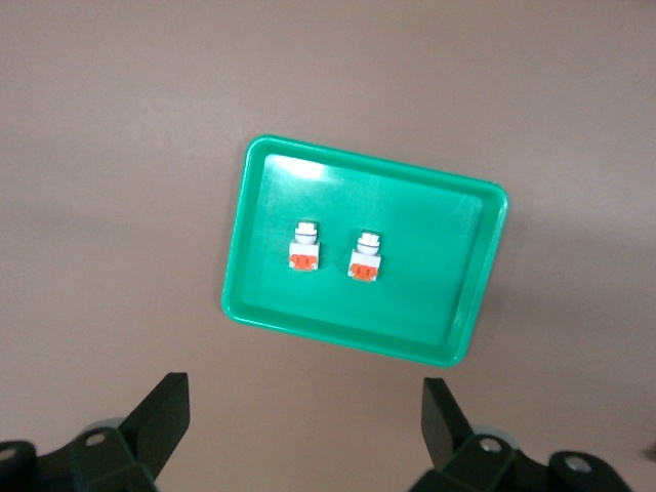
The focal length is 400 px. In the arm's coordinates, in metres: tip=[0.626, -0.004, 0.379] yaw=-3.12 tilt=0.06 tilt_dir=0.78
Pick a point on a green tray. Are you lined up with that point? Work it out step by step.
Green tray: at (308, 173)
Where the gripper would land: (336, 259)
Offset right in the image ≈ -0.036 m
Offset up in the image ≈ 0.116 m
Image right, in the arm's axes = (cos(yaw), sin(yaw)) = (cos(-3.12), sin(-3.12)) = (-1.000, -0.022)
Image up, in the arm's axes = (-sin(yaw), cos(yaw)) = (0.022, -1.000)
Move = offset right × image right + offset up × image up = -0.036 × (-1.000, -0.022) + 0.116 × (0.022, -1.000) = (0.039, -0.115) m
New position = tip + move = (0.626, -0.004) + (0.039, -0.115) = (0.665, -0.119) m
Length of the move = √(0.039² + (-0.115)²) = 0.121 m
Lined up (within 0.02 m)? 0.121 ≥ 0.02, so no
